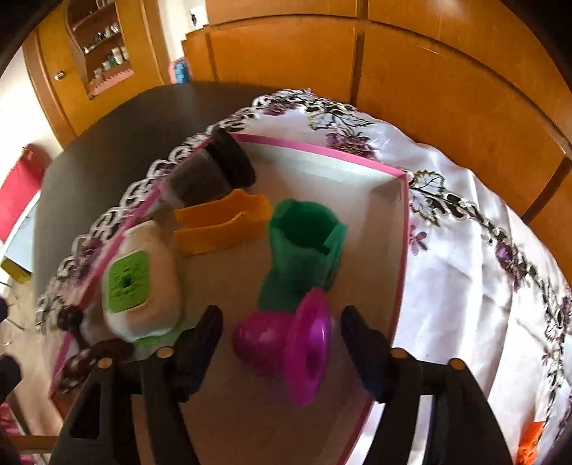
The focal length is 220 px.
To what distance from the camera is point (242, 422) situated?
0.316 feet

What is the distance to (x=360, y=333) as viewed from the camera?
0.09 m

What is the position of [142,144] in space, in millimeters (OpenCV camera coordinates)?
(-224, -171, 274)

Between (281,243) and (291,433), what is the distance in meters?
0.11

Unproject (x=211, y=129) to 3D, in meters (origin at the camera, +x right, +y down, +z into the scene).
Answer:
(-0.096, -0.165, 0.258)

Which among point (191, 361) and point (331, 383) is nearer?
point (191, 361)

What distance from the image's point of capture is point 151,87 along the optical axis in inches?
44.93

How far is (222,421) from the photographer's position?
96 millimetres

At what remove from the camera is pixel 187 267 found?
147mm

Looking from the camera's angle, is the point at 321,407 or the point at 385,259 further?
the point at 385,259

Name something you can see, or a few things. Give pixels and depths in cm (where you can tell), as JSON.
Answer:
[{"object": "magenta spool", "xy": [286, 340]}, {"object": "pink-rimmed tray", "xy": [400, 250], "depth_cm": 12.0}, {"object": "green cup", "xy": [304, 250], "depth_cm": 8.9}]

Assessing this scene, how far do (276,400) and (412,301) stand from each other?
0.362 ft

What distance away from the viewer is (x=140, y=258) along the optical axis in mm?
106

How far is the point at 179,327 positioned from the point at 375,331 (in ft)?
0.38

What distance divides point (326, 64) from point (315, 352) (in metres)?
0.42

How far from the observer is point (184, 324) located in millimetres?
127

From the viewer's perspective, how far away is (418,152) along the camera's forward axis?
0.22 m

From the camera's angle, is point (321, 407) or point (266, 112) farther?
point (266, 112)
